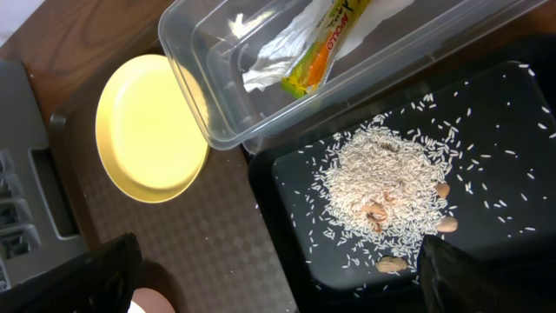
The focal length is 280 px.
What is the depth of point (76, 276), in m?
0.069
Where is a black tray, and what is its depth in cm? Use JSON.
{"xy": [502, 83], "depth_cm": 23.4}
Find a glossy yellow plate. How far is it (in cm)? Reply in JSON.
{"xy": [151, 143], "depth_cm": 37.3}
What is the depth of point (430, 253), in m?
0.085
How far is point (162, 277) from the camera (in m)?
0.380
